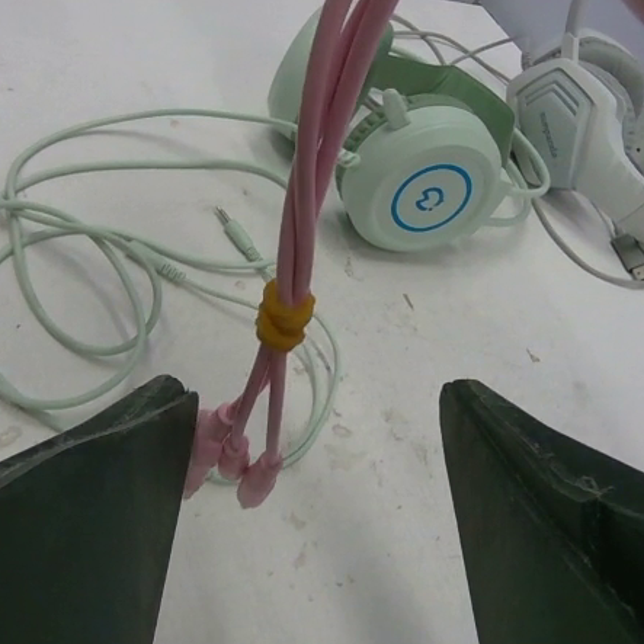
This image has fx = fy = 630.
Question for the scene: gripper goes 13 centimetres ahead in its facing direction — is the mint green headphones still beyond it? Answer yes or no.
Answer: yes
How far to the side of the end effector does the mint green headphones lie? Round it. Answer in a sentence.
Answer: The left/right gap between the gripper fingers and the mint green headphones measures 6 centimetres to the right.
